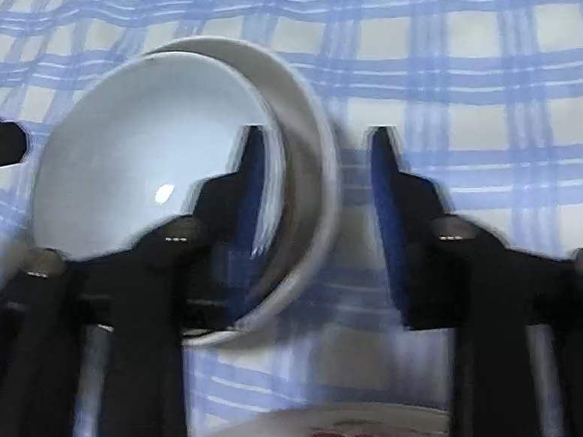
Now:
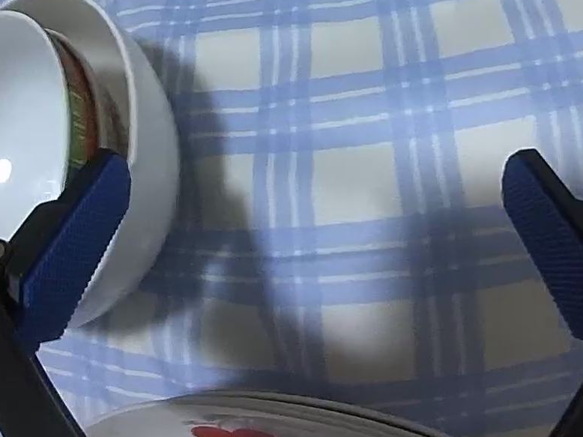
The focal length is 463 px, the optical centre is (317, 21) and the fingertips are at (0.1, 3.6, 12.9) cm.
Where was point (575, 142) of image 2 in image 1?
out of view
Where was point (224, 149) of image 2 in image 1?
[367, 200]
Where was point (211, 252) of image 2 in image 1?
[343, 286]
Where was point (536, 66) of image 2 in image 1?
out of view
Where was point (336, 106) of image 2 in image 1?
[469, 176]
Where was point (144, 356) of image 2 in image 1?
[257, 372]
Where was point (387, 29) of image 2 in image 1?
[514, 116]
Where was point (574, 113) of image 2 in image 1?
out of view
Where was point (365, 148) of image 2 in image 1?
[489, 211]
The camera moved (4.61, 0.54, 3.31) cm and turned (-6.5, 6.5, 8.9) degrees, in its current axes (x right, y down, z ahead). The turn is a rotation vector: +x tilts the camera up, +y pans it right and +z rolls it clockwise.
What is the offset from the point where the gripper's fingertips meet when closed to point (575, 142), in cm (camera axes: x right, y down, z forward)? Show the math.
Match in image 1: out of view, so can't triangulate
Depth by eye ≈ 14.2 cm
Right of the camera ≈ 9.2 cm
Down from the camera ≈ 4.3 cm
From the fingertips = (right, down, depth) - fingertips = (9.2, 4.3, 14.2) - (0.1, 3.6, 12.9) = (9.1, 0.7, 1.3) cm
Between the fingers? no
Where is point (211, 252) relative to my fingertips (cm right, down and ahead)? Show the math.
Match in image 1: (343, 286)
Lens distortion: too large to triangulate
Depth by eye ≈ 15.0 cm
Right of the camera ≈ -3.8 cm
Down from the camera ≈ 8.4 cm
From the fingertips = (right, down, depth) - fingertips = (-3.8, 8.4, 15.0) - (0.1, 3.6, 12.9) = (-3.9, 4.8, 2.1) cm
Between the fingers? no
